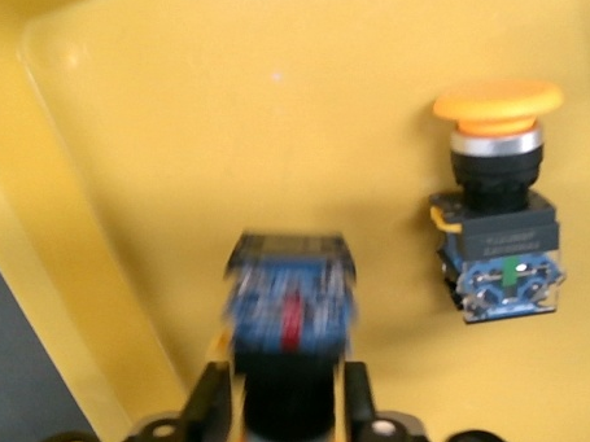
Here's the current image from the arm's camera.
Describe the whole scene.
A dark gripper at the bottom holds a switch with a blue contact block and a red part. To the right, a switch with an orange-yellow mushroom top and a blue block with a green part lies on a yellow surface. A raised yellow edge runs along the left, with a dark grey area beyond it.
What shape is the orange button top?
Round, like a mushroom cap
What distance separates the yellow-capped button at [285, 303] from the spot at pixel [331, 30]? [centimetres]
9.6
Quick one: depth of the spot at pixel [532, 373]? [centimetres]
21.5
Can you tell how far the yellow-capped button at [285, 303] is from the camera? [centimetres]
13.3
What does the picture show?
A gripper holds a blurry push-button switch over a yellow surface, with another switch lying to the right.
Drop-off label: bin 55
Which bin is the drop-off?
Bin 55
